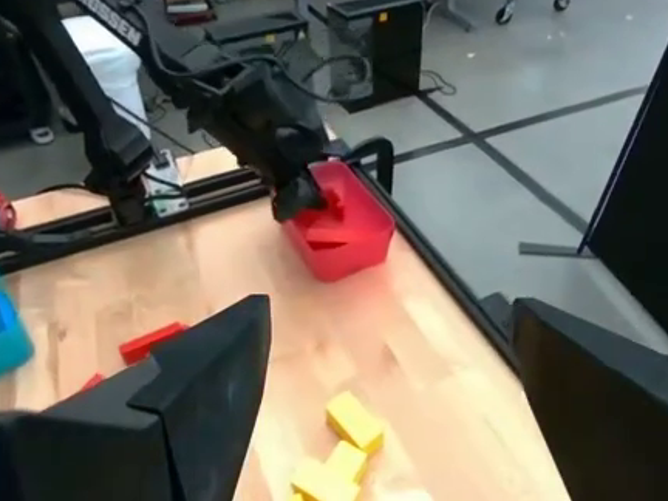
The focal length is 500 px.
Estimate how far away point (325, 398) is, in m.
0.567
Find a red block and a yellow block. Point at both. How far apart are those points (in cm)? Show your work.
Red block: at (133, 347), depth ≈ 60.0 cm
Yellow block: at (356, 426), depth ≈ 51.4 cm
Offset across the image ≈ 27.5 cm
Depth offset = 60.0 - 51.4 = 8.6 cm
Straight-line distance = sqrt(offset across the image^2 + depth offset^2) = sqrt(27.5^2 + 8.6^2) = 28.8 cm
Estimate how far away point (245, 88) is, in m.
0.547
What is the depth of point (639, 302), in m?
1.692
